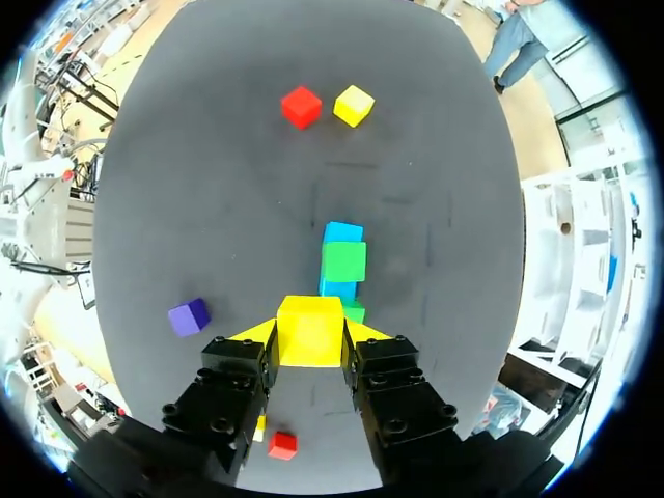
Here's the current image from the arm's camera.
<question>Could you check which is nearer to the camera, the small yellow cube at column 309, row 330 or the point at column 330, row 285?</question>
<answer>I'd say the small yellow cube at column 309, row 330.</answer>
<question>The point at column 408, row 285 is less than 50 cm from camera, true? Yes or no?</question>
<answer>Yes.</answer>
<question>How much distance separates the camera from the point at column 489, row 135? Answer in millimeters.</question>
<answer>About 232 mm from the camera.</answer>
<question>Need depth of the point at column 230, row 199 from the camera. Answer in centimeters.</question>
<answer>Approximately 21.1 cm.</answer>
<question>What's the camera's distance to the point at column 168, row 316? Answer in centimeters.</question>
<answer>Close to 20.5 cm.</answer>
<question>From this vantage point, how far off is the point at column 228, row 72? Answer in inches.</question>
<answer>Approximately 8.2 in.</answer>
